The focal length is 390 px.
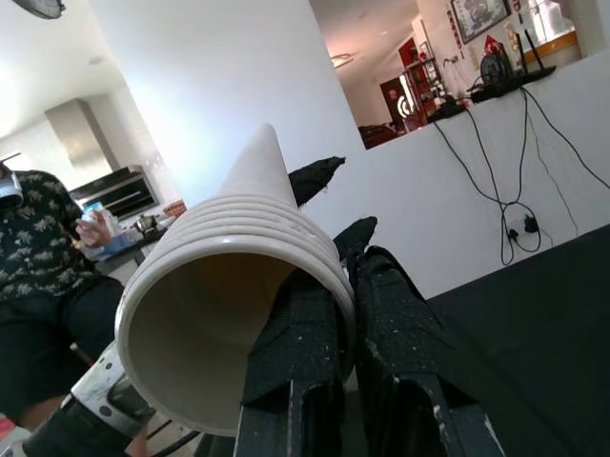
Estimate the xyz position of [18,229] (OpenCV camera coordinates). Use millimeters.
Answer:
(-957, 12, 1279)

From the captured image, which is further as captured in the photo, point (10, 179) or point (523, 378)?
point (10, 179)

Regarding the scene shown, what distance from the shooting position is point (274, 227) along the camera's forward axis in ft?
0.258

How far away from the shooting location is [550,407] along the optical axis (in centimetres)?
28.4

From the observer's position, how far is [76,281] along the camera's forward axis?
134.4 centimetres

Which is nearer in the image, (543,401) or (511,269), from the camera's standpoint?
(543,401)

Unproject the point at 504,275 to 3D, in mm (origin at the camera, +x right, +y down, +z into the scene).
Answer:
(251, 63, 490)

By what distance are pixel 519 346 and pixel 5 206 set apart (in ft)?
4.992

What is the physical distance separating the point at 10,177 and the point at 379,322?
1.588 m

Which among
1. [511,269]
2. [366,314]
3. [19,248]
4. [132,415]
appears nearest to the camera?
[366,314]

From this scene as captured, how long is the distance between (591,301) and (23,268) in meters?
1.491

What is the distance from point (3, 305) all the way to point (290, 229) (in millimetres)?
1503

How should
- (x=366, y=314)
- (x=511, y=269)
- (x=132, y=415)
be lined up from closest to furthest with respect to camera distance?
(x=366, y=314) < (x=132, y=415) < (x=511, y=269)

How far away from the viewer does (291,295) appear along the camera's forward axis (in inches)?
2.88

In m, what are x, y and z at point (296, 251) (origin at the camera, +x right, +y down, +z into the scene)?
(-0.002, 0.005, 0.074)

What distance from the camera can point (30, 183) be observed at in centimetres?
135.2

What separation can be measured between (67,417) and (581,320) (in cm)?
42.1

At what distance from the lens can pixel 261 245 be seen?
72 millimetres

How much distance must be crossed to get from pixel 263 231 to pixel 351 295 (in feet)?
0.071

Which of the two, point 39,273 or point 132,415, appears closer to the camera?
point 132,415

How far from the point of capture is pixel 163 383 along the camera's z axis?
0.086 m

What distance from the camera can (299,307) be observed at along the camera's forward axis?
0.228ft

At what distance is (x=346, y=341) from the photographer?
77 millimetres
